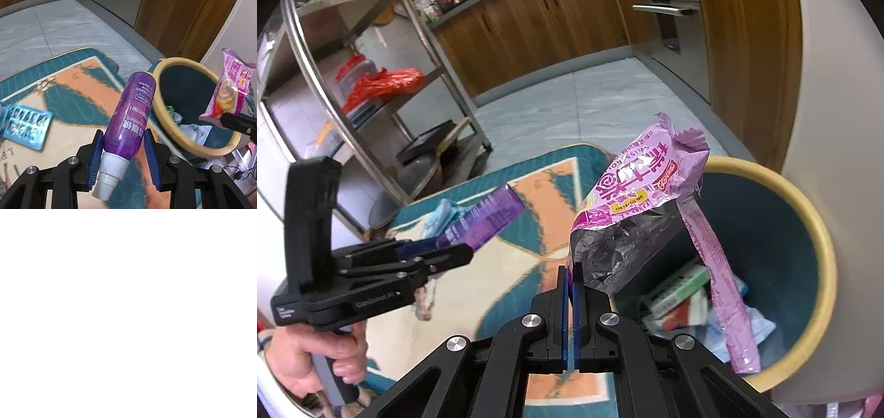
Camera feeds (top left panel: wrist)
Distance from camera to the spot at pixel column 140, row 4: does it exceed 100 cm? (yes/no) No
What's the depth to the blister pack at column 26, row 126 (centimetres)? ~18.2 cm
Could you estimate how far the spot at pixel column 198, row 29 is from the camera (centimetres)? ~42.3 cm
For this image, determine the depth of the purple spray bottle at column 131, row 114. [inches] ~4.5 in
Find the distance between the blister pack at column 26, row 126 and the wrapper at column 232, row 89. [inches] ~11.6 in
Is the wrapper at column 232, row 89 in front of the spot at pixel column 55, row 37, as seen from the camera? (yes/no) Yes
